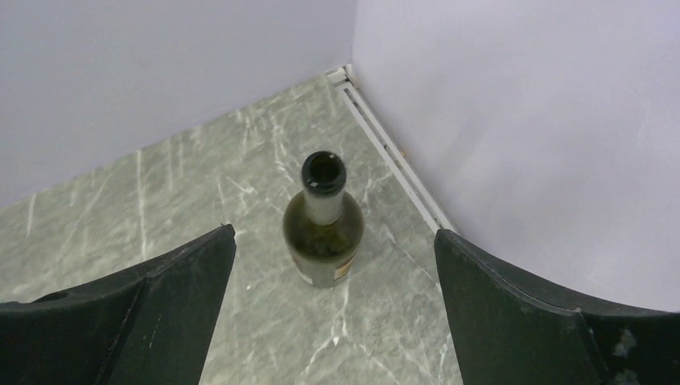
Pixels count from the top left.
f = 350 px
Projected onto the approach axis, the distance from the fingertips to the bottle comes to 7 cm.
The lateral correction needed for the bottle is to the left.
